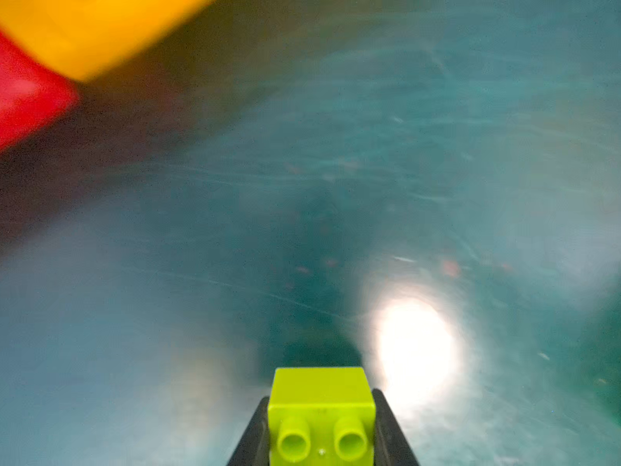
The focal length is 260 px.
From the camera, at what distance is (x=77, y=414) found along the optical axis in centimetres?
10.9

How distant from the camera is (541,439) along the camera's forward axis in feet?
0.327

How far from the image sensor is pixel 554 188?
87mm

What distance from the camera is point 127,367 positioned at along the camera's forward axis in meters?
0.104

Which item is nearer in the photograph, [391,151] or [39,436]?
[391,151]

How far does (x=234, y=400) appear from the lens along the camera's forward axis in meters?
0.104

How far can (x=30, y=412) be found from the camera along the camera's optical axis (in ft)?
0.359

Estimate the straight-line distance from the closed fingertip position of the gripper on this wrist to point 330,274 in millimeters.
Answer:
39

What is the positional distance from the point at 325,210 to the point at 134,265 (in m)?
0.073

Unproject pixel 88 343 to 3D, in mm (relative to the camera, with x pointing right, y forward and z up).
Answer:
(-87, 104, -41)

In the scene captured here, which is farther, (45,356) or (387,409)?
(45,356)

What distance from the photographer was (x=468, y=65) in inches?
3.27

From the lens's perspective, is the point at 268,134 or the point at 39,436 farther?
the point at 39,436

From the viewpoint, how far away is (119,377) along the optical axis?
105 mm

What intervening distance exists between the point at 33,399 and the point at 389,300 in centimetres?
15.0

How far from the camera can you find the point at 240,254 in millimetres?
96

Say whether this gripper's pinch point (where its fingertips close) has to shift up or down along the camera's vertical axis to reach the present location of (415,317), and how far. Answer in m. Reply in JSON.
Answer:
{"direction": "up", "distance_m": 0.024}

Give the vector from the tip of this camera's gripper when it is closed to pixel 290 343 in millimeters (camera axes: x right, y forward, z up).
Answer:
(-10, 6, 13)

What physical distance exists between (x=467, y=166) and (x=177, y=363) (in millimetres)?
127

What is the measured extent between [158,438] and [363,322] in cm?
9.8

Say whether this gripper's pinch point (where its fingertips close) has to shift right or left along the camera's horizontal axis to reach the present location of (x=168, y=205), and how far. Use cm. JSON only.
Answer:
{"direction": "left", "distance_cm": 5.3}

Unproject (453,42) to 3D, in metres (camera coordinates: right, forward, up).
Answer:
(0.045, 0.083, 0.056)

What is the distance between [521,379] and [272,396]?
0.095 m

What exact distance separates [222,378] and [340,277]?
61 mm

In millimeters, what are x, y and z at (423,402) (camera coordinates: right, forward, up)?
(45, 100, -63)
